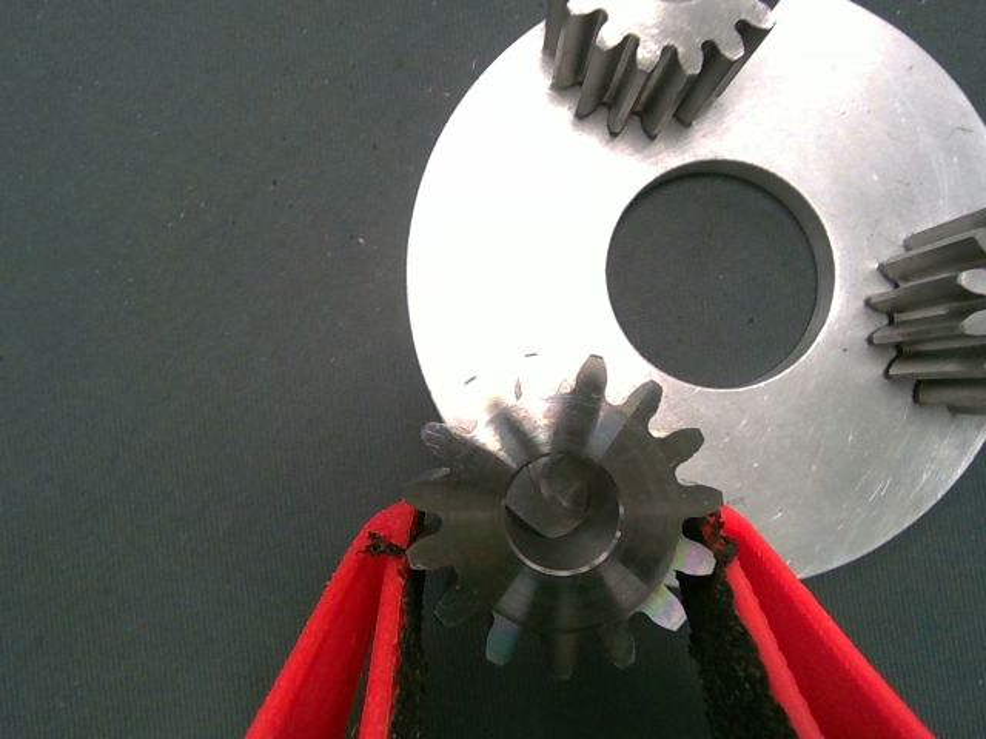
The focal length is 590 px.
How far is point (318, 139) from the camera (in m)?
0.141
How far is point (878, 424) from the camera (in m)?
0.134
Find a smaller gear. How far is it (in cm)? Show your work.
Pixel: (652, 60)
Opposite edges: (553, 68), (740, 68)
Apparent size = 740 − 553 = 187 px
Actual size ≈ 3.7 cm
Depth = focal length × actual size / apparent size = 590 × 3.7 / 187 = 11.7 cm
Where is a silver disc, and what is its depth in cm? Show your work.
Pixel: (840, 119)
Opposite edges: (409, 287), (885, 287)
Apparent size = 885 − 409 = 476 px
Actual size ≈ 10.9 cm
Depth = focal length × actual size / apparent size = 590 × 10.9 / 476 = 13.5 cm
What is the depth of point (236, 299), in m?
0.140
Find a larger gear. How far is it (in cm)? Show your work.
Pixel: (593, 514)
Opposite edges: (509, 402), (633, 658)
Apparent size = √((633 − 509)² + (658 − 402)²) = 284 px
Actual size ≈ 3.8 cm
Depth = focal length × actual size / apparent size = 590 × 3.8 / 284 = 7.9 cm
